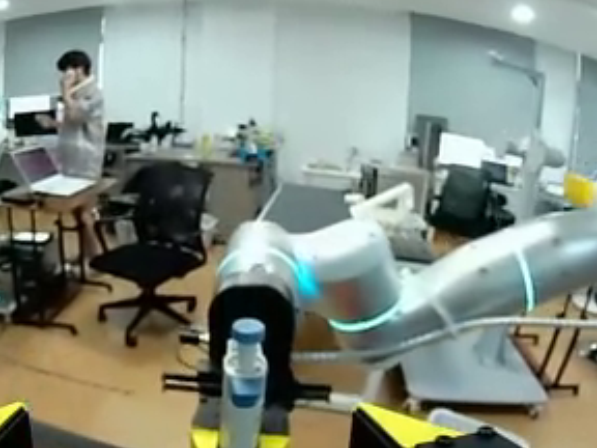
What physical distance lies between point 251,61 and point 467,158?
8.682 feet

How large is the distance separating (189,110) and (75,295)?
3.088 m

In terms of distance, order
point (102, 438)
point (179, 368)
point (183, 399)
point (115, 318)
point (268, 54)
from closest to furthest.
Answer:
point (102, 438) < point (183, 399) < point (179, 368) < point (115, 318) < point (268, 54)

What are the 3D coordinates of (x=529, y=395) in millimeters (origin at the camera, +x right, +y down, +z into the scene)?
(1214, 803, 1882)

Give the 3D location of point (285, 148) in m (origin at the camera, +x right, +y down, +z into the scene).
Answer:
(-0.137, -0.863, 5.017)

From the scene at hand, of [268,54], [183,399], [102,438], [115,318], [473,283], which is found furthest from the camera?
[268,54]

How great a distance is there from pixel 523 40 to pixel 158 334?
207.62 inches

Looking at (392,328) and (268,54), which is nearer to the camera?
(392,328)

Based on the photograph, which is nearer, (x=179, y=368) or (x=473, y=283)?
(x=473, y=283)

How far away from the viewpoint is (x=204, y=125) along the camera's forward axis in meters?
4.877

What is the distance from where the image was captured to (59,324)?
2107 mm

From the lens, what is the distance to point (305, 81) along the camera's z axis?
4861mm

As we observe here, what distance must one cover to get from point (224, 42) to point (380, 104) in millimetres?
1884

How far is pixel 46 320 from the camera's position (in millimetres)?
2168

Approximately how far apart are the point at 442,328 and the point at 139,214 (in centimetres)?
280.7

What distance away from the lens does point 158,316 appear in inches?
96.91

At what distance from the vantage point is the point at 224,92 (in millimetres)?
4767

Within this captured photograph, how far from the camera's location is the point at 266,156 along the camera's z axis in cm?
395.6

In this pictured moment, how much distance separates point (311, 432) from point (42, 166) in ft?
6.640

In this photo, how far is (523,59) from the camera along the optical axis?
473.9cm

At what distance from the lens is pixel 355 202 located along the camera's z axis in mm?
2307

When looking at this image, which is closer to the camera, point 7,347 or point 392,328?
point 392,328

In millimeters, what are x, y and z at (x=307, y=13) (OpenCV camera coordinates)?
(219, -2393, 4664)
